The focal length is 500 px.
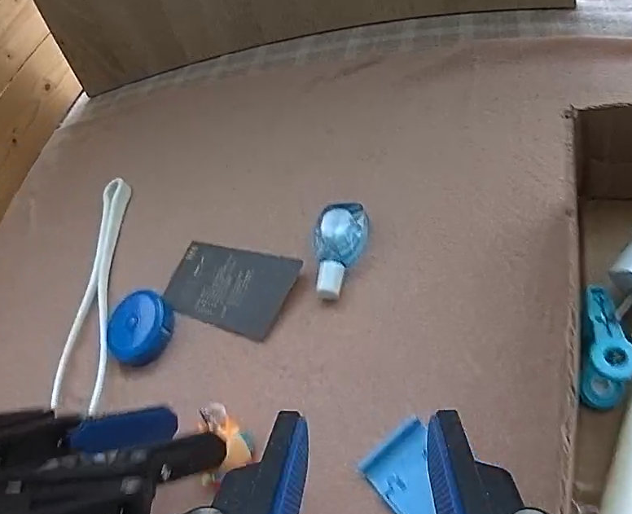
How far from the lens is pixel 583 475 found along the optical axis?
17.3 centimetres

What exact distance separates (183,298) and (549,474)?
0.236m

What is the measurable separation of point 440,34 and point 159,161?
25.7 cm

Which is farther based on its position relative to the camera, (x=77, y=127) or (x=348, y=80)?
(x=77, y=127)

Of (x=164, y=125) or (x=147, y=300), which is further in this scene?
(x=164, y=125)

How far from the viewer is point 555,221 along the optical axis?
0.244 meters

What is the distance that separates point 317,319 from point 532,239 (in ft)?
0.401

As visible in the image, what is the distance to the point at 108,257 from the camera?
36.6 centimetres

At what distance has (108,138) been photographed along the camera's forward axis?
48.3 cm

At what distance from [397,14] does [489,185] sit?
0.711 feet

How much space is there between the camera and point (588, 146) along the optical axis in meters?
0.213

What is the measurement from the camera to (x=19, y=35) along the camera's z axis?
0.529 meters

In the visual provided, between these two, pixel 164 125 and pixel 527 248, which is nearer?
pixel 527 248

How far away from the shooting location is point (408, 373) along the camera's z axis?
23.2 centimetres

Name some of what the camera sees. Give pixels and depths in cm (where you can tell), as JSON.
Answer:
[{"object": "toy", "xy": [234, 441]}, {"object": "blue phone stand", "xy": [401, 489], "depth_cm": 20.1}, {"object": "cardboard box", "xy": [569, 237]}]

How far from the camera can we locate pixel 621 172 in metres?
0.217

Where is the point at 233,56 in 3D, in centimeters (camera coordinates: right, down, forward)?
(-8.5, -20.1, 47.3)

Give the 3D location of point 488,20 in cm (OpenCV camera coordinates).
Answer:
(13.7, -19.7, 36.5)
